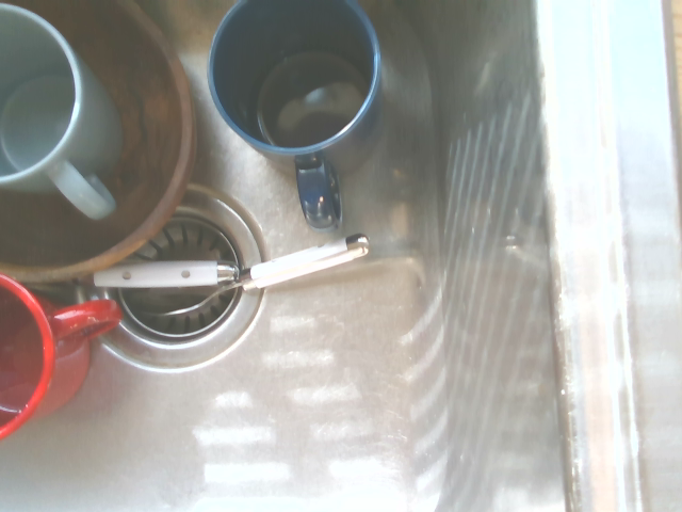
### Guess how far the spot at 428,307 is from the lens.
approximately 0.406 m

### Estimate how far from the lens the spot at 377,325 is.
approximately 0.406 m

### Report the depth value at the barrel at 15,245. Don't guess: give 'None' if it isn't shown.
None

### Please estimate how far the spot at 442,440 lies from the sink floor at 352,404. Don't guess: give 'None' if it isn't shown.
approximately 0.060 m

